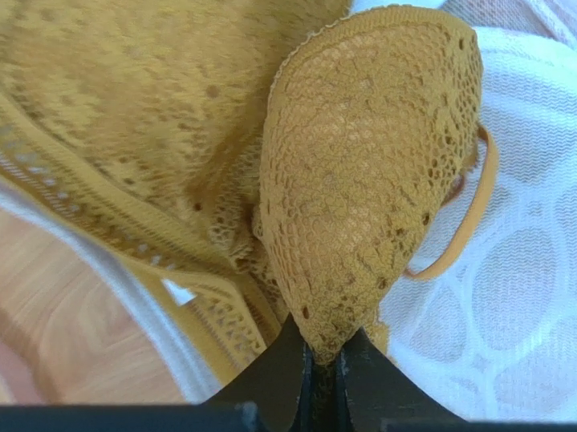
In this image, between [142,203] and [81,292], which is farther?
[81,292]

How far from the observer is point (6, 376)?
0.191 metres

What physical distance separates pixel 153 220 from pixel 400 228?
82 mm

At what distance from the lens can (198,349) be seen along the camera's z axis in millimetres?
172

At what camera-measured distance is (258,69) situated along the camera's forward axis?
14.2cm

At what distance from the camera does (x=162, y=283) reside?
0.169 meters

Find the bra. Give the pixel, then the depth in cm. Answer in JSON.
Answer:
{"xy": [367, 159], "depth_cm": 10.4}

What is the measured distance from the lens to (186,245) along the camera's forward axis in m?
0.160

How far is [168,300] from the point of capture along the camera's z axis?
17.1cm

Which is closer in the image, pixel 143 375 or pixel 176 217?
pixel 176 217

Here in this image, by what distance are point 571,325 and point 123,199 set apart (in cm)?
15.0

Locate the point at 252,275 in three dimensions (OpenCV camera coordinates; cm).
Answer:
(-1.1, 1.9, 16.2)

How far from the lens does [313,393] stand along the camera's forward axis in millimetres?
81

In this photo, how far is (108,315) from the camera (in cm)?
18.9

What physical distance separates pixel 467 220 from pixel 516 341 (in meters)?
0.047

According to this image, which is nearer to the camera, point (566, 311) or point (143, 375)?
point (566, 311)

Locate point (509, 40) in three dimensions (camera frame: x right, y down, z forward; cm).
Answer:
(6.8, -5.4, 15.8)

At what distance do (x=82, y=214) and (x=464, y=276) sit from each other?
126 mm
